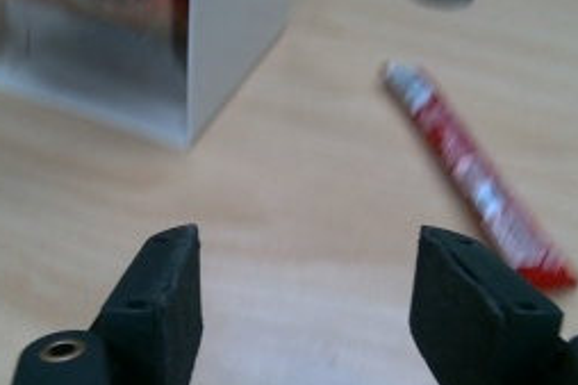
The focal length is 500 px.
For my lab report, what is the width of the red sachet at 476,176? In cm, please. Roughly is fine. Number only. 2
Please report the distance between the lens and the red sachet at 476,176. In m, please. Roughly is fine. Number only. 0.22
